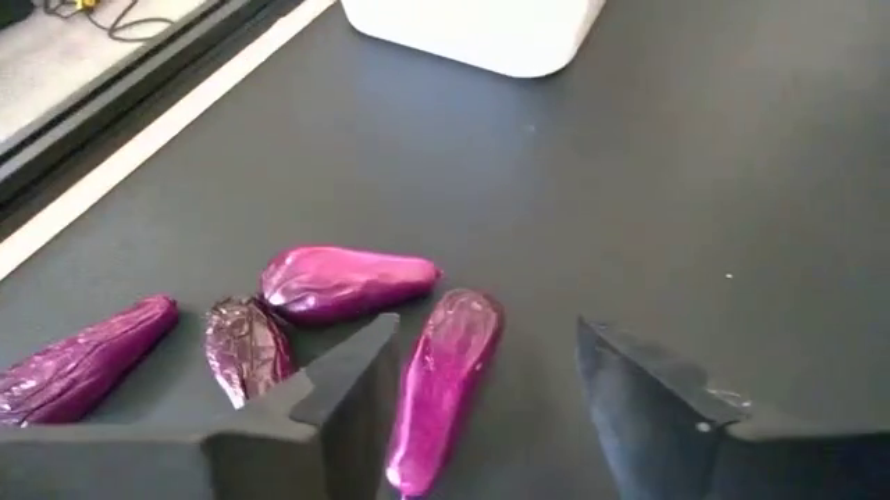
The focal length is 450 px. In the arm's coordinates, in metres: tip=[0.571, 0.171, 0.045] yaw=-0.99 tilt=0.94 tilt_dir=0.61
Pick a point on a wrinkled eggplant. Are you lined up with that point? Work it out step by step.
Wrinkled eggplant: at (57, 384)
Spot straight below the gripper: (487, 383)
Error right in the image ≈ -0.138 m
Error up in the image ≈ 0.000 m
Image right, in the arm's axes = (cos(yaw), sin(yaw)) = (cos(-0.99), sin(-0.99)) = (0.549, -0.836)
Image up, in the arm's axes = (-sin(yaw), cos(yaw)) = (0.836, 0.549)
Move = error right · image right + error up · image up = -0.138 · (0.549, -0.836) + 0.000 · (0.836, 0.549) = (-0.076, 0.115) m
Target = tip + move = (0.571, 0.171) + (-0.076, 0.115) = (0.495, 0.286) m
Length of the move = √((-0.076)² + 0.115²) = 0.138 m
Lined up (within 0.02 m)? 0.138 ≥ 0.02, so no
